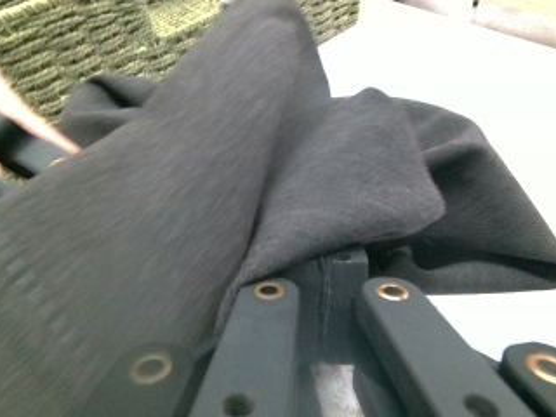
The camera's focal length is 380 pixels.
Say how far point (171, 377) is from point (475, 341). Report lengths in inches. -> 7.0
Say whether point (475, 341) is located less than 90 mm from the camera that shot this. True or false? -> false
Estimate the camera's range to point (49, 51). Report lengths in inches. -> 9.8
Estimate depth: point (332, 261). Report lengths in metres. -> 0.081
